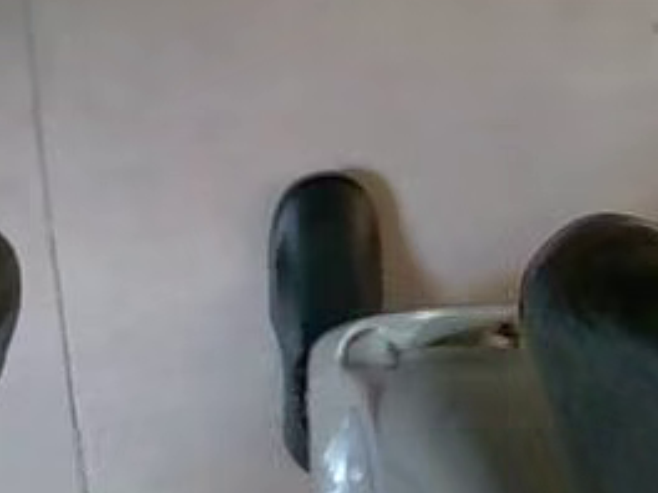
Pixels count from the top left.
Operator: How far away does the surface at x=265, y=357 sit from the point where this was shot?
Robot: Looks like 25.7 in.
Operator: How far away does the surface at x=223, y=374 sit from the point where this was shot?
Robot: Looks like 25.7 in.
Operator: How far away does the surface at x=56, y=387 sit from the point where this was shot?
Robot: Looks like 25.6 in.
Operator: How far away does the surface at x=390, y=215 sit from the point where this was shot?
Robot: Looks like 25.1 in.
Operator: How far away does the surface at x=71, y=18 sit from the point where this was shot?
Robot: Looks like 23.9 in.
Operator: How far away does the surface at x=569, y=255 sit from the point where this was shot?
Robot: Looks like 4.2 in.
